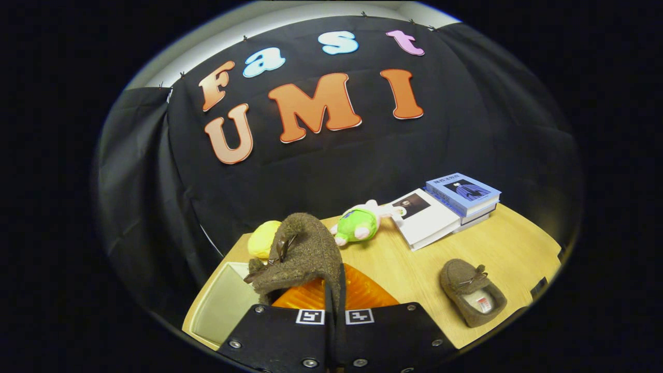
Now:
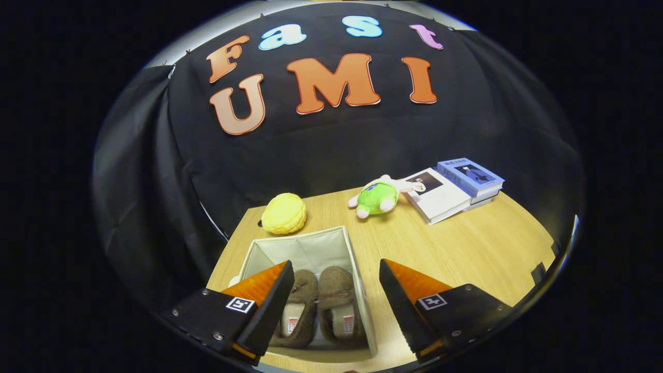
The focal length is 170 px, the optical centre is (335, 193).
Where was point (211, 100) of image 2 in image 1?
[206, 129]
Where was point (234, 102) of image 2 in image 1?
[225, 132]
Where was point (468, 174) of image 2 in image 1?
[458, 191]
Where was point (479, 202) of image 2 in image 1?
[472, 220]
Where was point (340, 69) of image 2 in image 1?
[318, 93]
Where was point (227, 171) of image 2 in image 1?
[224, 198]
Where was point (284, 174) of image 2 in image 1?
[276, 201]
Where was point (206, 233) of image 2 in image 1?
[206, 253]
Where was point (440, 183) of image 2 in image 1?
[427, 204]
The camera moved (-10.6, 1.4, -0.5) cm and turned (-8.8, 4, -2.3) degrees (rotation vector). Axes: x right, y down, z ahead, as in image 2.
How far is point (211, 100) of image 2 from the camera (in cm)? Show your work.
Same point in image 1: (206, 129)
Lens distortion: too large to triangulate
Depth by eye ≈ 54.0 cm
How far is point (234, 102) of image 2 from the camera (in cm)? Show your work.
Same point in image 1: (225, 132)
Lens distortion: too large to triangulate
Depth by eye ≈ 56.8 cm
